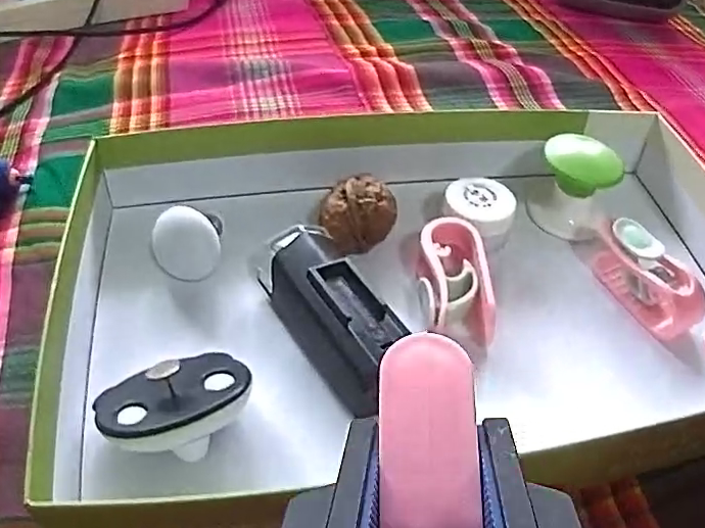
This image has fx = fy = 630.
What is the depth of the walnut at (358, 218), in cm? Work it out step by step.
Real span ~ 2.7 cm
Opposite edges: (342, 178), (371, 250)
Span in pixels = sqrt((371 - 342)**2 + (250 - 178)**2) = 78 px
Distance = focal length * real span / span in pixels = 630 * 2.7 / 78 = 21.8 cm
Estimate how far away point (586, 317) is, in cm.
22.3
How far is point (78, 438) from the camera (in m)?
0.158
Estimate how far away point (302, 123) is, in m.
0.228
